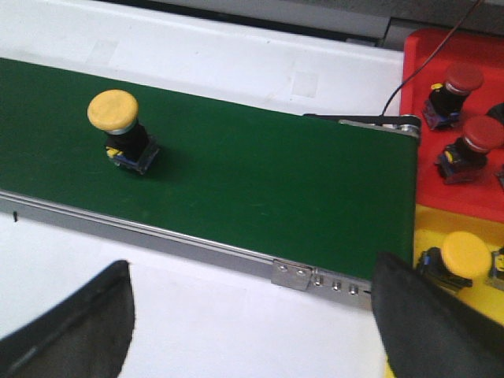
**Question:** Is less or more of the red button at (465, 76) found on the photo's left half than on its right half?
**Answer:** less

**Question:** If the gripper shifted slightly right, as seen from its camera, would its distance to the red button at (465, 76) become smaller or larger?
**Answer:** smaller

